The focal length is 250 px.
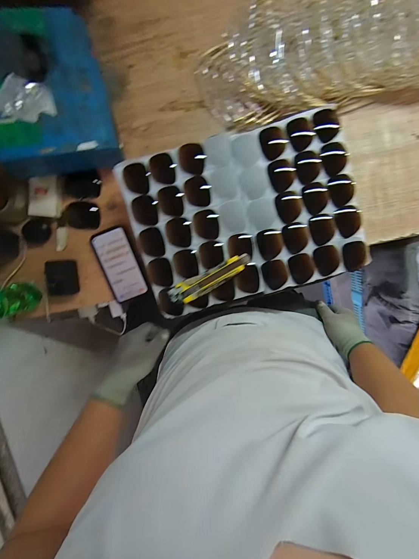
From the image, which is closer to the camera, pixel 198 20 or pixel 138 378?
pixel 138 378

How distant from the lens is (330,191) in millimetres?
473

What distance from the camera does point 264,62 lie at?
0.483 m

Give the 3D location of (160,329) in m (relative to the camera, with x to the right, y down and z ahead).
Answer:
(-0.096, 0.097, 0.491)

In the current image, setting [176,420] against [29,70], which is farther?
[29,70]

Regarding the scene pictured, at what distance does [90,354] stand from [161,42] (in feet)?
2.819

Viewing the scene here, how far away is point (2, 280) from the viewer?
55.4cm

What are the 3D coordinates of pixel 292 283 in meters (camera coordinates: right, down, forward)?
(0.157, 0.007, 0.477)

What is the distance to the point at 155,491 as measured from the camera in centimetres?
20.9

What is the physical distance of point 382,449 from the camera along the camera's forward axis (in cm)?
21.4

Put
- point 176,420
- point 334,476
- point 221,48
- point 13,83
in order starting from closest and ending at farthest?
point 334,476 < point 176,420 < point 13,83 < point 221,48

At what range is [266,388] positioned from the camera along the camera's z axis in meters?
0.285

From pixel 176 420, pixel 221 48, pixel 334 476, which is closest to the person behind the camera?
pixel 334 476

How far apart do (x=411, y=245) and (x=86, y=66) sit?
2.506ft

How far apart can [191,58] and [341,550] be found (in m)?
0.730

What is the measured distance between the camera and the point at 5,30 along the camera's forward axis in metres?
0.397

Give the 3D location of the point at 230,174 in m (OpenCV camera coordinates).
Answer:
(0.039, -0.190, 0.457)

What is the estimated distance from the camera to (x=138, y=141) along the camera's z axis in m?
0.549

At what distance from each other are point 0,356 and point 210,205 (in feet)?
1.829

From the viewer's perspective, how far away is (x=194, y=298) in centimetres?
45.6

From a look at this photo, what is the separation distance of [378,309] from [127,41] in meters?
0.934

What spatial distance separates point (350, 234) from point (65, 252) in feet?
1.944

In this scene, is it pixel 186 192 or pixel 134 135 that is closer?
pixel 186 192
